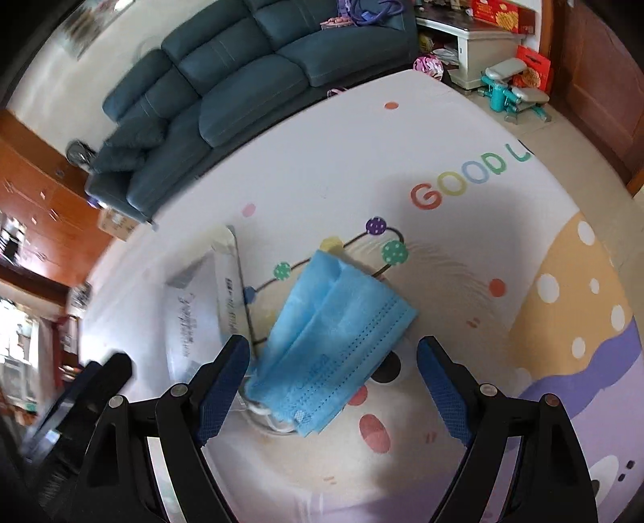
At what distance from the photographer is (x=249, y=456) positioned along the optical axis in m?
0.137

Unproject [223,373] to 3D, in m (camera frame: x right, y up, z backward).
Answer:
(-0.044, -0.041, -0.088)

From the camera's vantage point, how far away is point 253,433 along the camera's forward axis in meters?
0.144

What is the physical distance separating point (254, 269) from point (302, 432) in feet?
0.404

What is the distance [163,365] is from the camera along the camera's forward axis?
19.2 centimetres

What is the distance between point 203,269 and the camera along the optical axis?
0.186 metres

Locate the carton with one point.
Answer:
(201,305)

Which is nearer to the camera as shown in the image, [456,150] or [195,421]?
[195,421]

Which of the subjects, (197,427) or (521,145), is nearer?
(197,427)

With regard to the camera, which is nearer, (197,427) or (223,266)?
(197,427)

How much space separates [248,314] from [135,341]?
0.174 metres

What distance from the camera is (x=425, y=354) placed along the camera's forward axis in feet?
0.341

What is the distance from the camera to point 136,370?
7.90 inches

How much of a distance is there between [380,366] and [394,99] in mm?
245

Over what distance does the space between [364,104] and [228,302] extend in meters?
0.228

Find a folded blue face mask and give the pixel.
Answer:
(334,342)

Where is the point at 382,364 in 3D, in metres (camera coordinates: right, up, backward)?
(0.030, -0.054, -0.138)

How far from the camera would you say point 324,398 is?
0.435 feet

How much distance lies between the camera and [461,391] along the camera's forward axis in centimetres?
7.2
